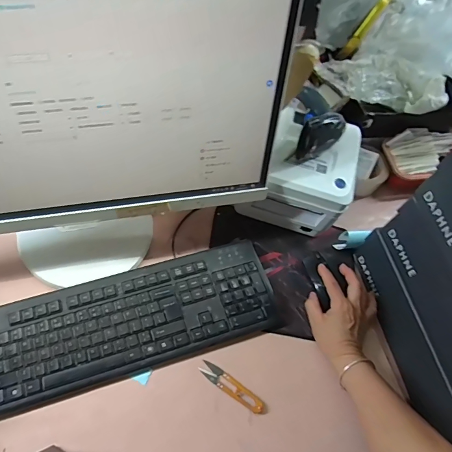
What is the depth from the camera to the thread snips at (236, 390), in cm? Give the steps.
Edges: (202, 361), (266, 408)
Real size across the view ~ 11.5 cm
Apparent size = sqrt((266 - 202)**2 + (408 - 361)**2) = 79 px
Focal length ~ 360 px
Distance from the camera = focal length * real size / apparent size = 360 * 11.5 / 79 = 52.4 cm
